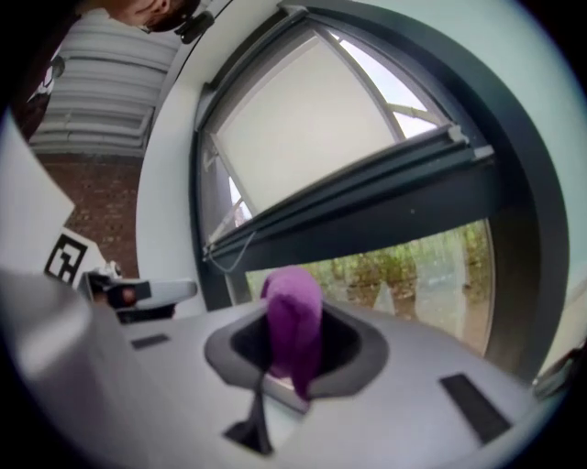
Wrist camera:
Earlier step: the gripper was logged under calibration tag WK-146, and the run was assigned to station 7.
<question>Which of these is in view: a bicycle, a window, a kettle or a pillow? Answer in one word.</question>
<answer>Window</answer>
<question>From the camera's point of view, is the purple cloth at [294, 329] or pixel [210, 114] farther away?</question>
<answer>pixel [210, 114]</answer>
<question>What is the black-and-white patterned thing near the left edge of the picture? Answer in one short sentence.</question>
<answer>It is a square fiducial marker.</answer>
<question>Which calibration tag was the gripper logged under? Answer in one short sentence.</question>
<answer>The gripper was logged under calibration tag WK-146.</answer>
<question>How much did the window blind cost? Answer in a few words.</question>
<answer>Can't tell from the photo.</answer>
